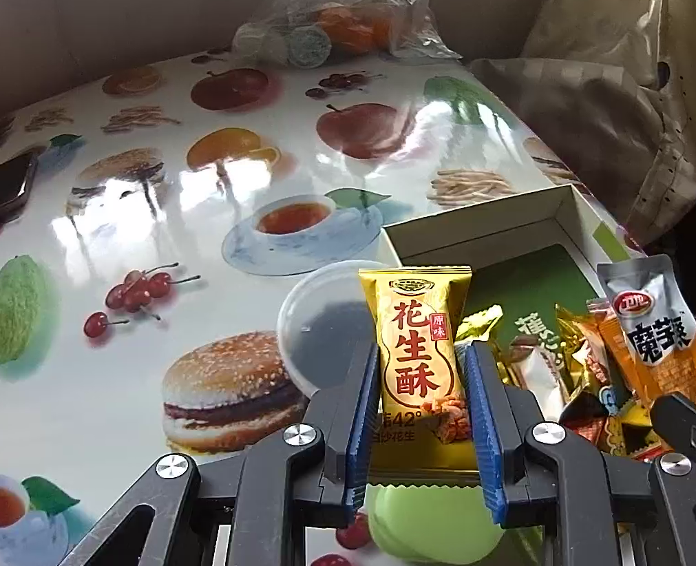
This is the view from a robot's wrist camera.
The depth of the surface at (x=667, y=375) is 13.2 centimeters.
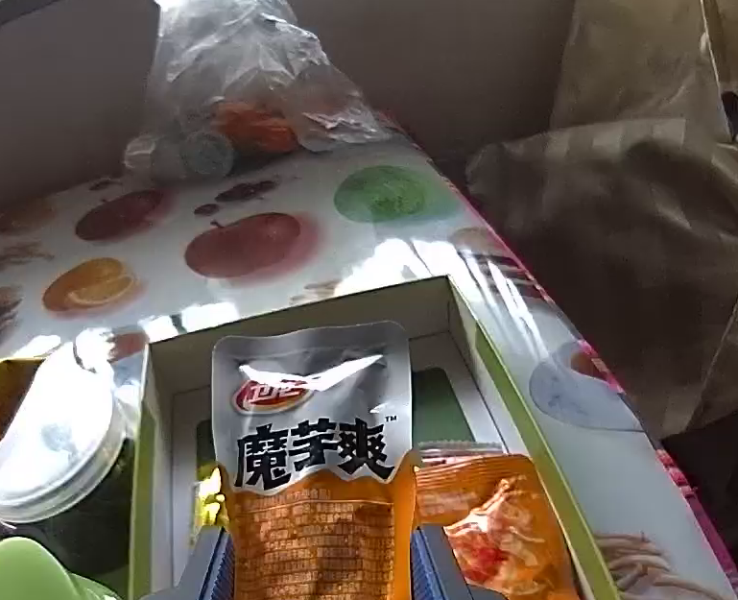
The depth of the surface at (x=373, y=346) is 15.7 centimeters.
